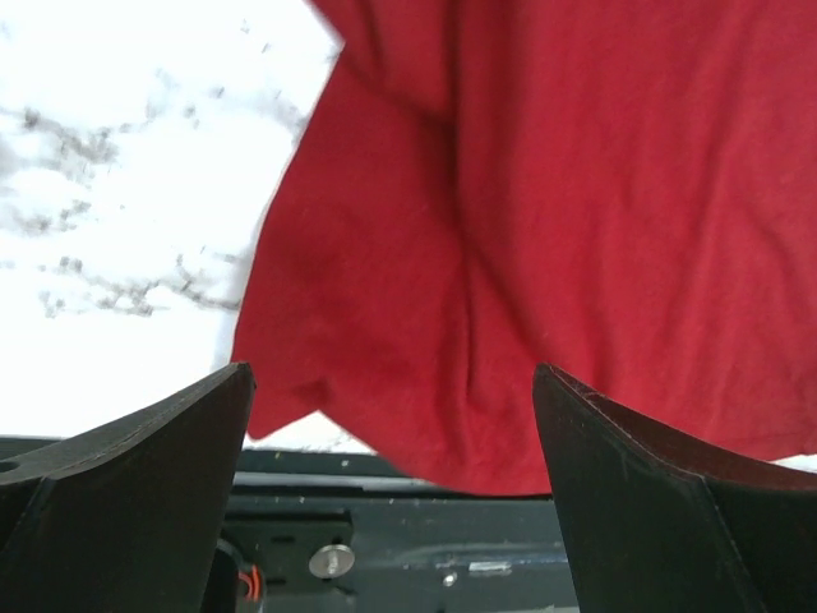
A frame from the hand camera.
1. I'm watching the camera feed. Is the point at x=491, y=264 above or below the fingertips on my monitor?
above
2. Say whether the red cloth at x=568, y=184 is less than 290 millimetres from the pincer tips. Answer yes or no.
yes
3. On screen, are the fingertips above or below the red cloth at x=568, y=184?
below
